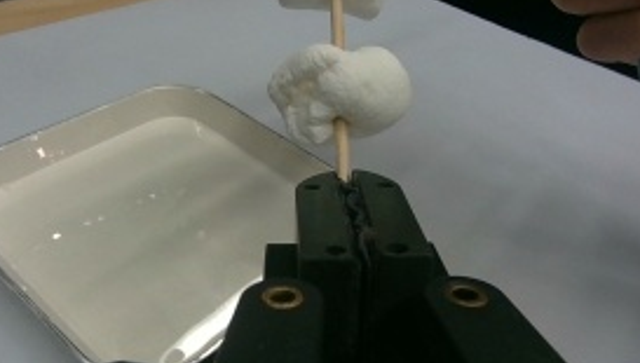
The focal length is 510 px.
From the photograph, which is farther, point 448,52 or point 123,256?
point 448,52

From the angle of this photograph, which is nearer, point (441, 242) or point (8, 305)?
point (8, 305)

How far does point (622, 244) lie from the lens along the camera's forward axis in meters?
0.291

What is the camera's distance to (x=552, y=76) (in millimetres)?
444

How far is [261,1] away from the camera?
463 mm

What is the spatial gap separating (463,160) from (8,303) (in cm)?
26.0

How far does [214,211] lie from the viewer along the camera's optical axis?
9.96 inches

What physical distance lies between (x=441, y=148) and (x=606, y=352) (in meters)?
0.150

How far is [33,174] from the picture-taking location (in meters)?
0.249

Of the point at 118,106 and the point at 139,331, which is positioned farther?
the point at 118,106

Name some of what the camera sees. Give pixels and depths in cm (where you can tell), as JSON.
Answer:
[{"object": "tray", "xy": [12, 165], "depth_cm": 24.1}, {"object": "thin wooden skewer", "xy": [338, 146]}]

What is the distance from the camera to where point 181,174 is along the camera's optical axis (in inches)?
10.61

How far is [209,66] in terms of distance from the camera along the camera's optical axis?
0.361 meters

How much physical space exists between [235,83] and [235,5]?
130mm

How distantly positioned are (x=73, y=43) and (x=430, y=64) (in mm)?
273

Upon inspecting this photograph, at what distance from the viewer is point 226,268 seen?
228 mm

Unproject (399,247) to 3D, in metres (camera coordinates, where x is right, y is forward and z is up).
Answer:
(0.012, 0.078, -0.010)

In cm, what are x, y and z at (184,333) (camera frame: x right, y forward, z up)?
(-5.4, 19.9, -6.1)
